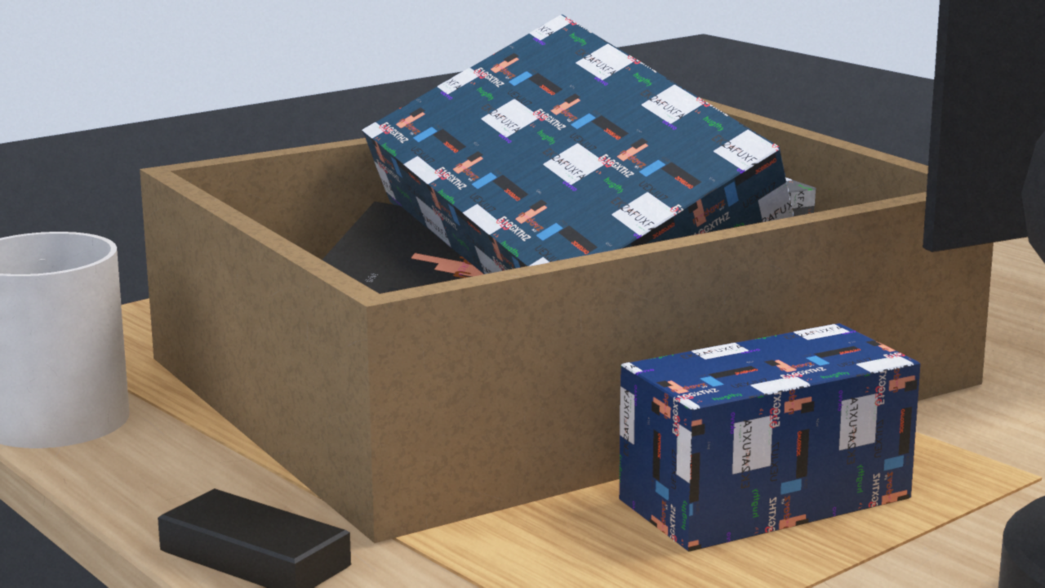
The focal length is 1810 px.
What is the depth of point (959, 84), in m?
0.920
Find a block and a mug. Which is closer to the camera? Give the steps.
Block: pixel (254, 541), depth ≈ 83.3 cm
Mug: pixel (60, 340), depth ≈ 97.1 cm
Depths: 83.3 < 97.1
Closer to the camera: block
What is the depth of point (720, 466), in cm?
85.3
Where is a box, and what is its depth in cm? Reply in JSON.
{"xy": [571, 156], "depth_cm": 102.6}
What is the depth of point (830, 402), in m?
0.873
